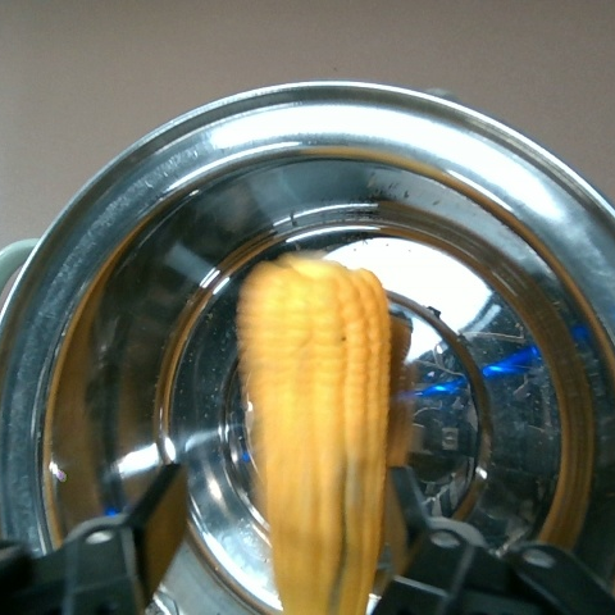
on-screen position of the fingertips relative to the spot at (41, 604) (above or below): above
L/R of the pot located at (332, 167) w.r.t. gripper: right
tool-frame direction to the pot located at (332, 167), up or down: up
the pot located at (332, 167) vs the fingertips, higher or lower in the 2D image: higher
